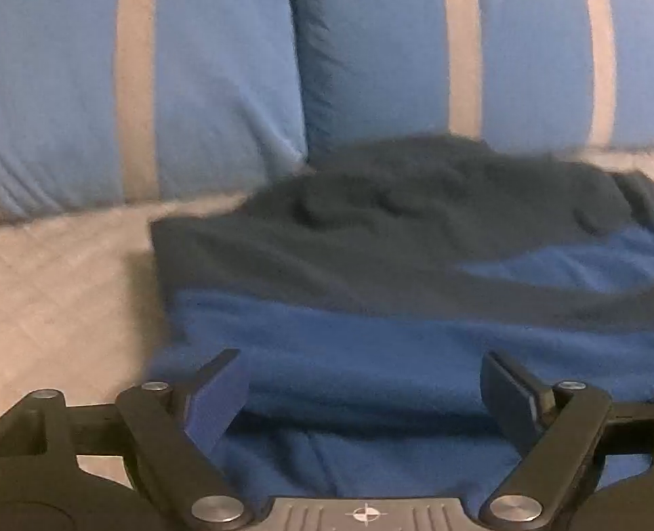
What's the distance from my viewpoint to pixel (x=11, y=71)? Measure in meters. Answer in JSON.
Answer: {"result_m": 0.449}
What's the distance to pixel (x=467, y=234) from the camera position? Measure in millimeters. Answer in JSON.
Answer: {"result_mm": 475}
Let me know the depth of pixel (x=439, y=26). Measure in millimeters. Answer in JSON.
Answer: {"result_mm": 559}
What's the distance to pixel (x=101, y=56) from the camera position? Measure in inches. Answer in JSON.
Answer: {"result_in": 18.9}
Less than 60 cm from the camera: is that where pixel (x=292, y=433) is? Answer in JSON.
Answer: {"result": true}
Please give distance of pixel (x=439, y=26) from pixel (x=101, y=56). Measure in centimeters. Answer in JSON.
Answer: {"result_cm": 39.5}
